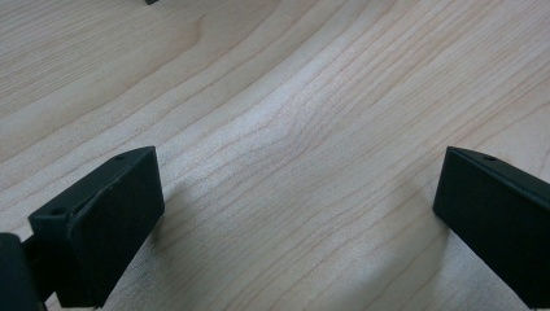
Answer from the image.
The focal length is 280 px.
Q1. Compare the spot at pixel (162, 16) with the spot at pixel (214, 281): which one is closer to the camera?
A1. spot at pixel (214, 281)

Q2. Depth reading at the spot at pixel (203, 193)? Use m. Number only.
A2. 0.096

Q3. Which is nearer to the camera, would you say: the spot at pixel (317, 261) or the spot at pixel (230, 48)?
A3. spot at pixel (317, 261)

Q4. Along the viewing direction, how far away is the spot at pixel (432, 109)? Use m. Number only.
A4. 0.112

